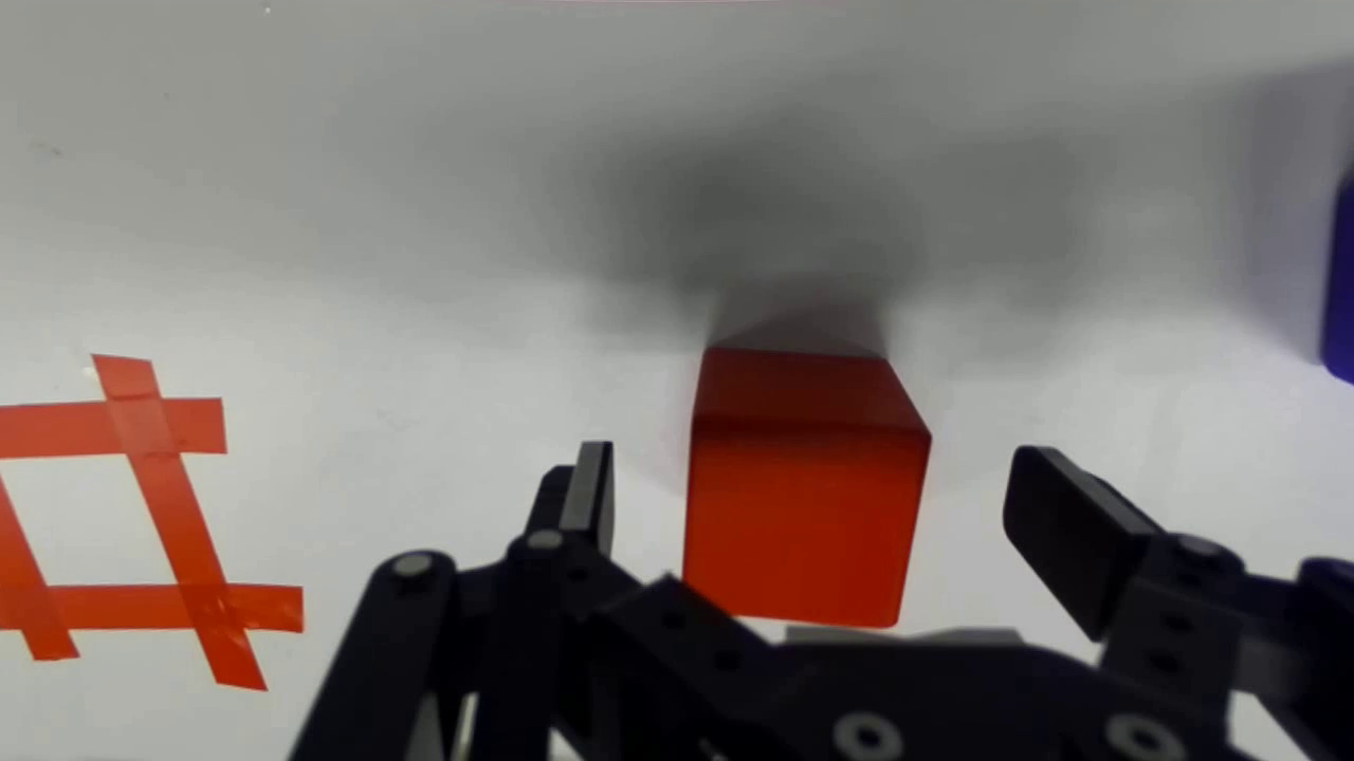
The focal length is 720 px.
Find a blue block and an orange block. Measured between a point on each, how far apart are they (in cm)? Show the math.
Blue block: at (1345, 284), depth ~ 17.2 cm
Orange block: at (806, 529), depth ~ 15.7 cm
Offset in the image plane ~ 14.2 cm
Depth offset = 17.2 - 15.7 = 1.5 cm
Distance = sqrt(offset in the image plane**2 + depth offset**2) = sqrt(14.2**2 + 1.5**2) = 14.3 cm
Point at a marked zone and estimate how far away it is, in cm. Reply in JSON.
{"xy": [171, 497], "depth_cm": 23.1}
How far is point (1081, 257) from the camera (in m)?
0.182
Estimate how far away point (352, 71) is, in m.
0.181
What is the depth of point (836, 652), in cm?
8.7
